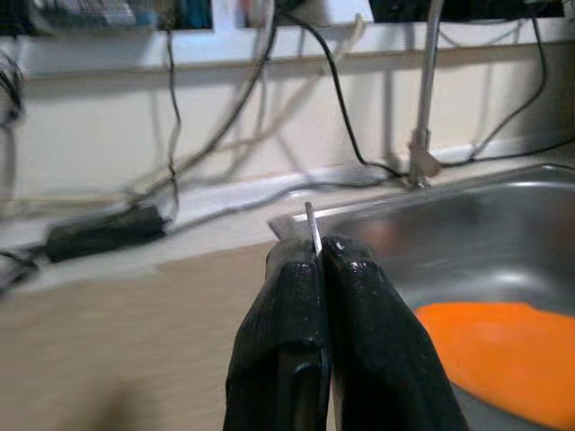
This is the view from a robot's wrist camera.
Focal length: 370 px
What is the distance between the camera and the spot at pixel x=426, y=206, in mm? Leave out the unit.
547

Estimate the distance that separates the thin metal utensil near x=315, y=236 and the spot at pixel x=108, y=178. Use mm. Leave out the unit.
449

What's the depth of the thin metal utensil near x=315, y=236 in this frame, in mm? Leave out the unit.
98

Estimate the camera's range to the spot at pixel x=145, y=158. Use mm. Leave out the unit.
476

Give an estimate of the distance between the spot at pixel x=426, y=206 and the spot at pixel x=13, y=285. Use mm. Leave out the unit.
531

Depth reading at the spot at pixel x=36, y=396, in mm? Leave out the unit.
254

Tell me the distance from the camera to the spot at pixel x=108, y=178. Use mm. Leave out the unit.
469

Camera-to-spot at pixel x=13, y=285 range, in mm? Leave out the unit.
379

